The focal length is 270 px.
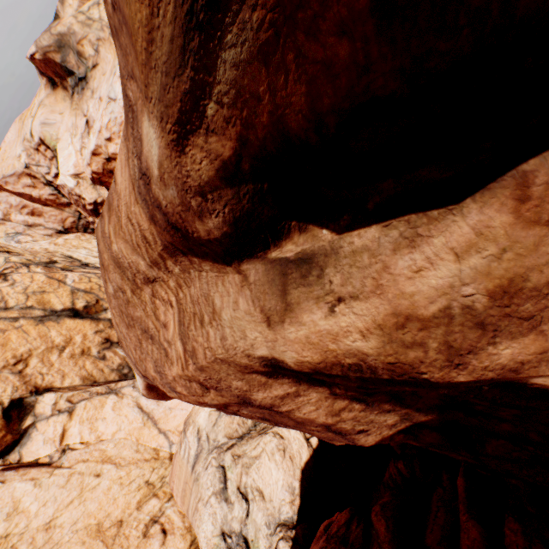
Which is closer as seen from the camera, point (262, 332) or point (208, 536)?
point (262, 332)

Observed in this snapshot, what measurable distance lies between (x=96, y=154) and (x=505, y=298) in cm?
2711

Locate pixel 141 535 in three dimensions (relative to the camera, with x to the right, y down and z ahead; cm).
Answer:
(-657, 1294, 1360)

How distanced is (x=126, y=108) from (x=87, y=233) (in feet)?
133

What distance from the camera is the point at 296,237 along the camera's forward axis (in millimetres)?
3320

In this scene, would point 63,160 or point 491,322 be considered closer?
point 491,322

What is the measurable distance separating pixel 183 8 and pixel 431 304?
309 cm

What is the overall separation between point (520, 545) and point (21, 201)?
48563 millimetres

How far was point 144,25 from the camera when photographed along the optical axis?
2.45 meters

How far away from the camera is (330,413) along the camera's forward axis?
16.4 feet

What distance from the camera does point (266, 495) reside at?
506 inches

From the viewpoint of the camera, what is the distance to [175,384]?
5504 mm

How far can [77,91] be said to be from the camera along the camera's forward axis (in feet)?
91.2

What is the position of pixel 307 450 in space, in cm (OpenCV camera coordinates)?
(177, 945, 1472)

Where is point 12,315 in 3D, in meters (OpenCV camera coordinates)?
(-19.69, 3.06, 20.62)

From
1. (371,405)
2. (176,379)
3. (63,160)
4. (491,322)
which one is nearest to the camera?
(491,322)

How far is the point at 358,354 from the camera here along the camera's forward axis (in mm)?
2996

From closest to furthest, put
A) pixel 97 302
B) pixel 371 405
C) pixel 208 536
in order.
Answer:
pixel 371 405
pixel 208 536
pixel 97 302

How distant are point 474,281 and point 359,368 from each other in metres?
1.47

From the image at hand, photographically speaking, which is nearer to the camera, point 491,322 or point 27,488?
point 491,322

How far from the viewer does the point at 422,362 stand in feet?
8.46

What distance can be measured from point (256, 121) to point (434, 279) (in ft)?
6.62

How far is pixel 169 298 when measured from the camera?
4906 millimetres
